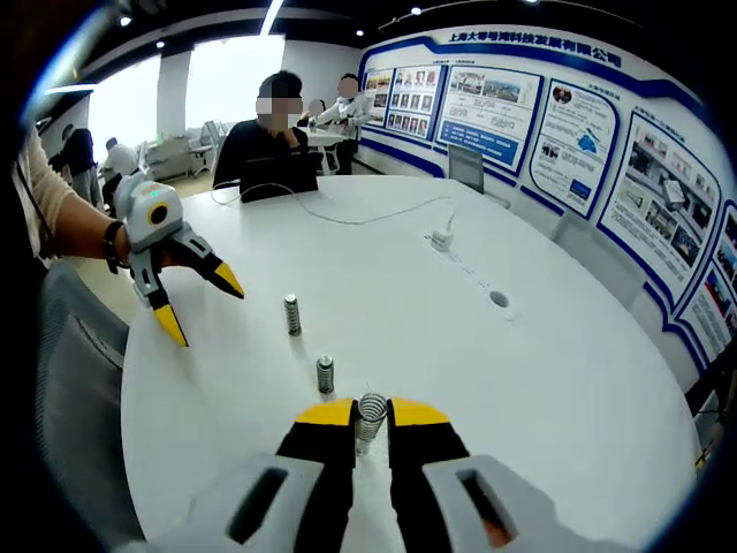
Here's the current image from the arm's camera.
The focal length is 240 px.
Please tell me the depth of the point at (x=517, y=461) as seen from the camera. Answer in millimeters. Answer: ~177 mm.
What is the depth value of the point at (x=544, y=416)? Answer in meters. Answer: ~0.220 m.
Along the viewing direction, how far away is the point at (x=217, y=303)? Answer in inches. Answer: ~11.5 in.
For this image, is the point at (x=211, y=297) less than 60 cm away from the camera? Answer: Yep.
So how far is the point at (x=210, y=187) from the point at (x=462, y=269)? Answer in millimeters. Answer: ~3618 mm.
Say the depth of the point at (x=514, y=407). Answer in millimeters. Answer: ~233 mm.
